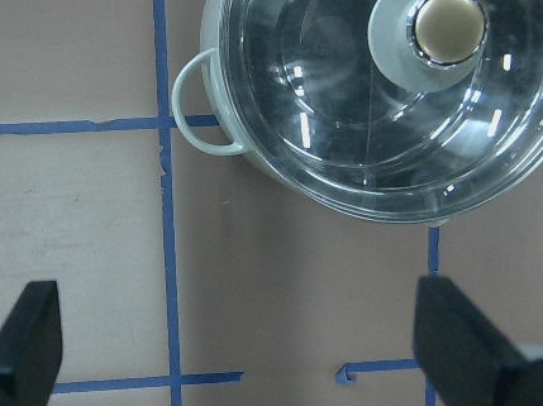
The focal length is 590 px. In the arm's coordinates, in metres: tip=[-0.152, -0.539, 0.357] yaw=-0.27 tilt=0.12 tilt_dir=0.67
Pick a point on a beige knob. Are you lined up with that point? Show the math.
Beige knob: at (449, 22)
Spot straight below the gripper: (187, 153)
Offset right in the picture ≈ 0.135 m
Offset up in the picture ≈ 0.089 m
Picture right, in the arm's axes = (cos(yaw), sin(yaw)) = (cos(-0.27), sin(-0.27)) = (0.964, -0.267)
Picture up, in the arm's axes = (-sin(yaw), cos(yaw)) = (0.267, 0.964)
Move = offset right * picture right + offset up * picture up = 0.135 * (0.964, -0.267) + 0.089 * (0.267, 0.964) = (0.154, 0.050) m
Goal = tip + move = (-0.152, -0.539) + (0.154, 0.050) = (0.002, -0.489) m
Distance to move = sqrt(0.154^2 + 0.050^2) = 0.162 m
Lined up (within 0.02 m)? 0.162 >= 0.02, so no
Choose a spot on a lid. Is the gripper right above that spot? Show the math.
Lid: at (404, 52)
Spot straight below the gripper: (187, 153)
Offset right in the picture ≈ 0.114 m
Offset up in the picture ≈ 0.073 m
Picture right, in the arm's axes = (cos(yaw), sin(yaw)) = (cos(-0.27), sin(-0.27)) = (0.964, -0.267)
Picture up, in the arm's axes = (-sin(yaw), cos(yaw)) = (0.267, 0.964)
Move = offset right * picture right + offset up * picture up = 0.114 * (0.964, -0.267) + 0.073 * (0.267, 0.964) = (0.129, 0.040) m
Goal = tip + move = (-0.152, -0.539) + (0.129, 0.040) = (-0.023, -0.499) m
Distance to move = sqrt(0.129^2 + 0.040^2) = 0.135 m
Lined up (within 0.02 m)? 0.135 >= 0.02, so no
